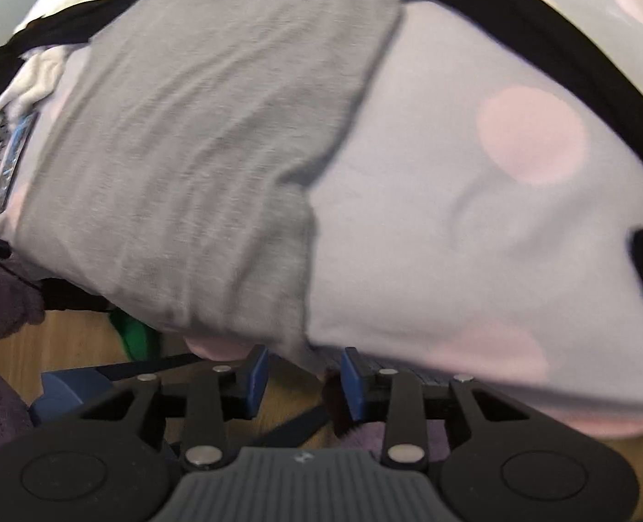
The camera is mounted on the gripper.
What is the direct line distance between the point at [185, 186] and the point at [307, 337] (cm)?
Roughly 13.6 cm
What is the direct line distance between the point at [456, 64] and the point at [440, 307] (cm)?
Roughly 16.0 cm
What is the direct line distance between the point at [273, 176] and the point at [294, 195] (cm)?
Roughly 2.0 cm
